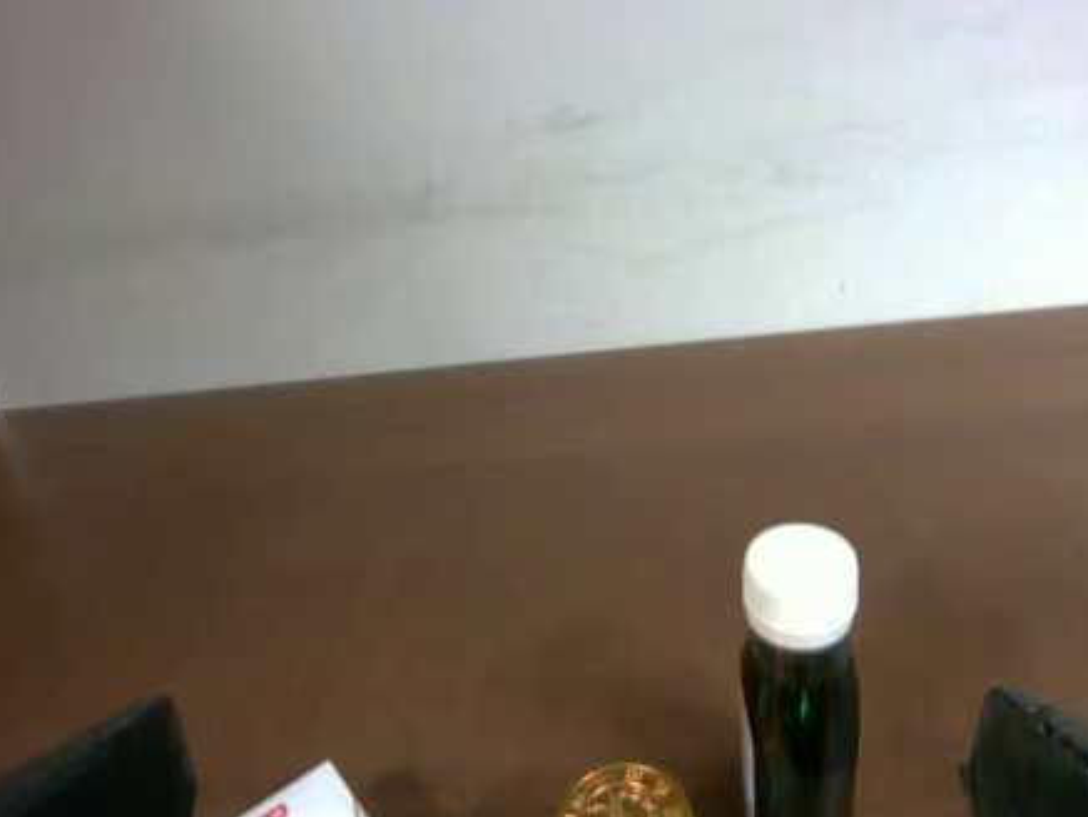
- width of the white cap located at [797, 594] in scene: 29mm
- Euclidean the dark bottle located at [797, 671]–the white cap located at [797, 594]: 21mm
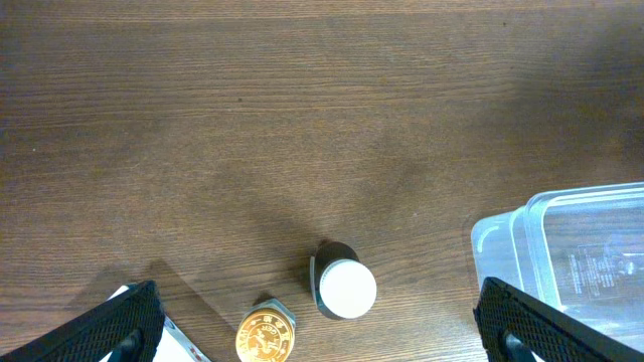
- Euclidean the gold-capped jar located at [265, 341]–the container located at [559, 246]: 279mm
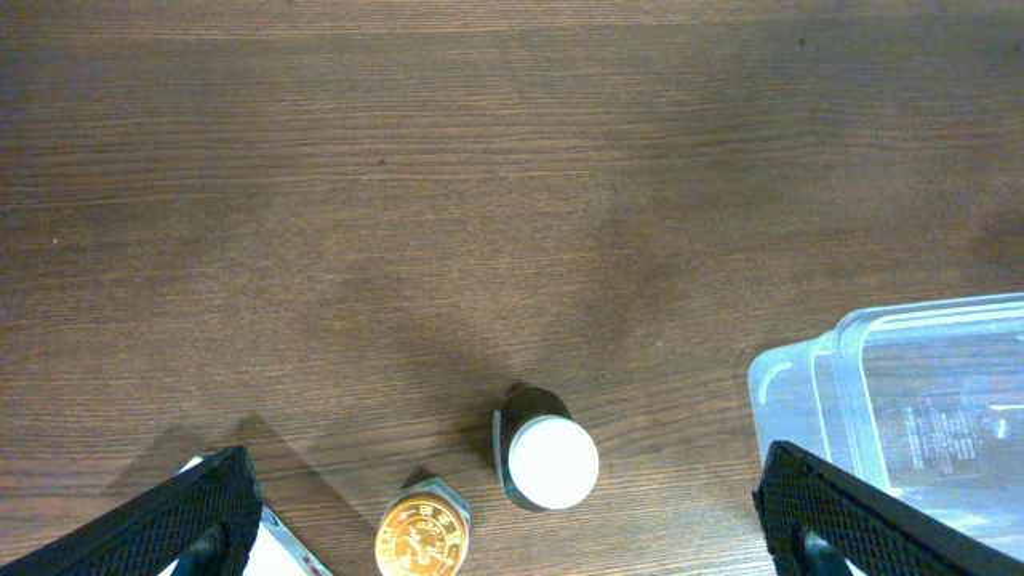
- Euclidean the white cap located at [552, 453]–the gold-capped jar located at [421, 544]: 87mm
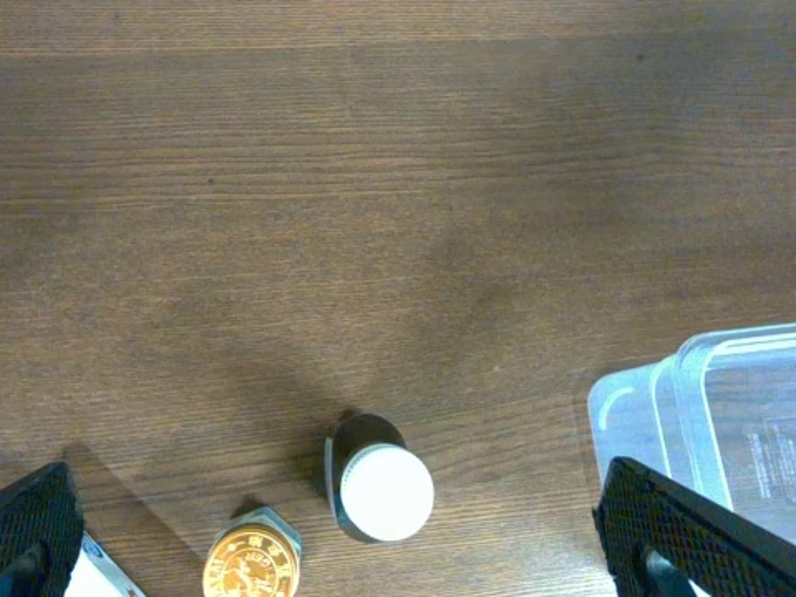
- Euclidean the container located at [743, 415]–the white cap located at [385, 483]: 251mm
